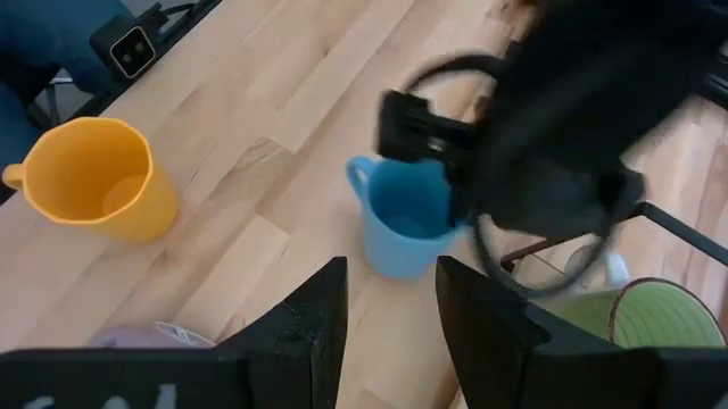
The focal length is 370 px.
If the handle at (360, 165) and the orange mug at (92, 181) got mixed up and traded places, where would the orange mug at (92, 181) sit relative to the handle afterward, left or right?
right

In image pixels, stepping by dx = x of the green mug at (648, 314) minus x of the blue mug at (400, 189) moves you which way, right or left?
right

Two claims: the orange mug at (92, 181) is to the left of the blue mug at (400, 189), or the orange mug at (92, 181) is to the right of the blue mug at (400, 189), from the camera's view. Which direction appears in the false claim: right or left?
right

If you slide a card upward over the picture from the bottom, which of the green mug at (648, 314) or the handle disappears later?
the handle

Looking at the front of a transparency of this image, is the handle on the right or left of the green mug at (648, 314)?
left

